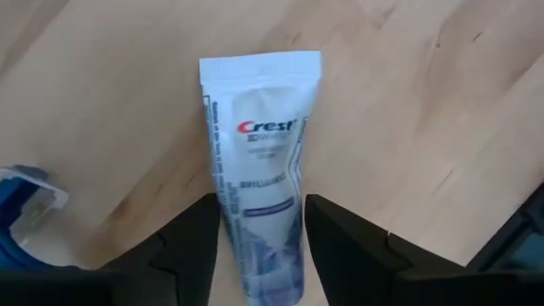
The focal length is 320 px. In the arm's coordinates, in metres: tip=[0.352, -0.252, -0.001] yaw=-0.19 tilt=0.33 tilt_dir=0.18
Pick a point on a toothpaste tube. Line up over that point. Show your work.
Toothpaste tube: pixel (258, 163)
Going straight down, the gripper lands at: (263, 210)
Error right in the picture: about -0.005 m
Error up in the picture: about 0.019 m
Picture right, in the arm's axes = (cos(yaw), sin(yaw)) = (cos(-0.19), sin(-0.19)) = (0.982, -0.189)
Picture up, in the arm's axes = (-sin(yaw), cos(yaw)) = (0.189, 0.982)
Move = error right * picture right + error up * picture up = -0.005 * (0.982, -0.189) + 0.019 * (0.189, 0.982) = (-0.001, 0.020) m
New position = tip + move = (0.352, -0.252) + (-0.001, 0.020) = (0.351, -0.232) m
Length of the move = sqrt((-0.001)^2 + 0.020^2) = 0.02002 m
Already lined up (within 0.02 m)? 0.02002 >= 0.02, so no
